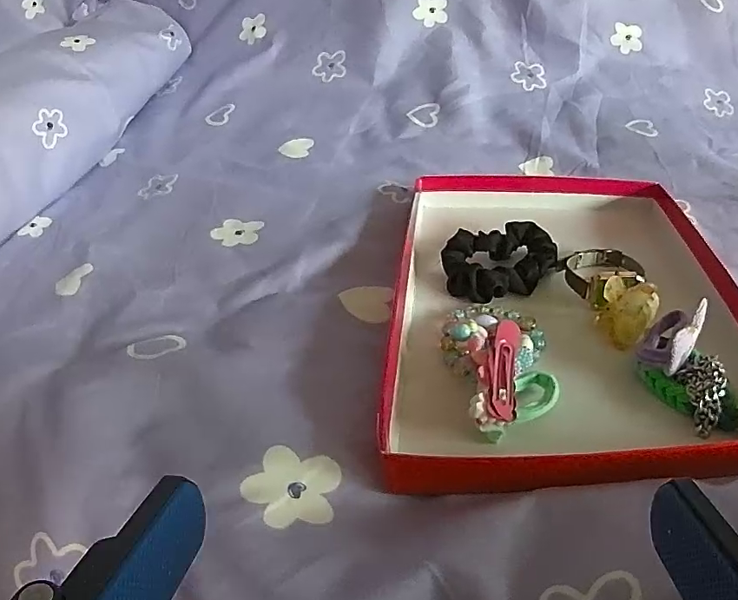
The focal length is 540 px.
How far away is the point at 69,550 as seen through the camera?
0.668 ft

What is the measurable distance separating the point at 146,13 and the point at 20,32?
20.2cm

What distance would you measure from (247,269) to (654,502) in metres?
0.326

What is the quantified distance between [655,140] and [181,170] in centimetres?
49.6

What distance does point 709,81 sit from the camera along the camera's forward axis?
0.532 meters

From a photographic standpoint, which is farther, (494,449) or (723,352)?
(723,352)

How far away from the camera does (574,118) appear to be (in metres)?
0.540

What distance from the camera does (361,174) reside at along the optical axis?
1.608 feet

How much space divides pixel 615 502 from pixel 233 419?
0.593ft

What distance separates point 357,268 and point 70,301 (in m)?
0.218

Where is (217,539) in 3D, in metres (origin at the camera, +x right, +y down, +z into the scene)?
(-0.065, 0.097, 0.199)

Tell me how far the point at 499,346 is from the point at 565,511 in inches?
3.55

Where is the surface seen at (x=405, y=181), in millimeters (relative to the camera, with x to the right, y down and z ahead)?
(32, -107, 476)

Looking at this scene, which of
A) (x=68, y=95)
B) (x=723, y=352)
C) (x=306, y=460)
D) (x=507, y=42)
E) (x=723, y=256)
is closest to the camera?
(x=306, y=460)

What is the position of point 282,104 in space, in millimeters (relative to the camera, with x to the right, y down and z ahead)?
(-105, -230, 599)

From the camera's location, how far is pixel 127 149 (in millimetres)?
586

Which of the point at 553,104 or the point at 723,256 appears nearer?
the point at 723,256

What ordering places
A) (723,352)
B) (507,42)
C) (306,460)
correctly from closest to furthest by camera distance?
(306,460) < (723,352) < (507,42)

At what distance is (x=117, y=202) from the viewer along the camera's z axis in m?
0.488

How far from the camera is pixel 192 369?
29.2 centimetres

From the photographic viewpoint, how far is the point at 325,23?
60.6 cm

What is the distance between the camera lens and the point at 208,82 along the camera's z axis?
25.43 inches

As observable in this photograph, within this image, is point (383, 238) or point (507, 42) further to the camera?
point (507, 42)
